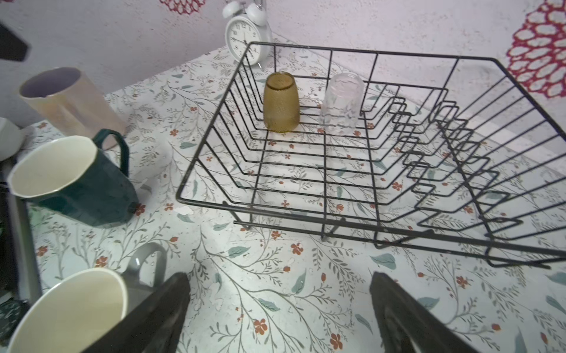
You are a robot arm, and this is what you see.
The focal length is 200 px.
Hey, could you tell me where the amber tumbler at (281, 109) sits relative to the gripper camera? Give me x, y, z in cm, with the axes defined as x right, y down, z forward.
0.2, -10.4, 34.6

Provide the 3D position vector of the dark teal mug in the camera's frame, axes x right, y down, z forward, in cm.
-23.1, 2.0, 21.8

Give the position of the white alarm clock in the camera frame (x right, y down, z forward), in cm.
-7.8, -32.7, 48.0

